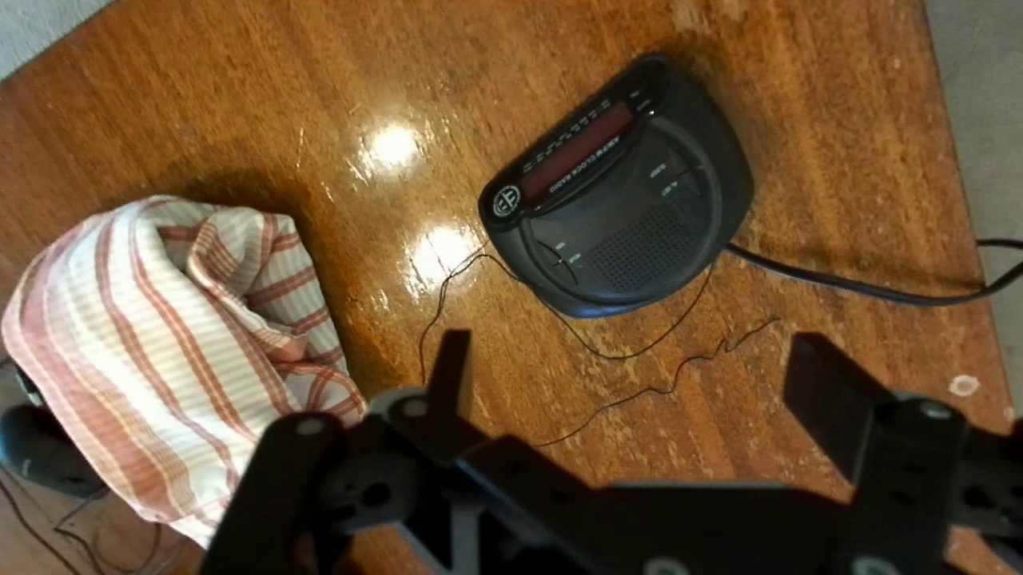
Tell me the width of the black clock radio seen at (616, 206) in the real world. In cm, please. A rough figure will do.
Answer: approx. 13 centimeters
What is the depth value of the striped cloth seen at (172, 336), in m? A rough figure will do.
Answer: approx. 0.33 meters
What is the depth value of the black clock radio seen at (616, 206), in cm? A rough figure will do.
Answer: approx. 29 centimeters
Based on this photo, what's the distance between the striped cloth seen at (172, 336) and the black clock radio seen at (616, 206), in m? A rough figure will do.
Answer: approx. 0.25 meters
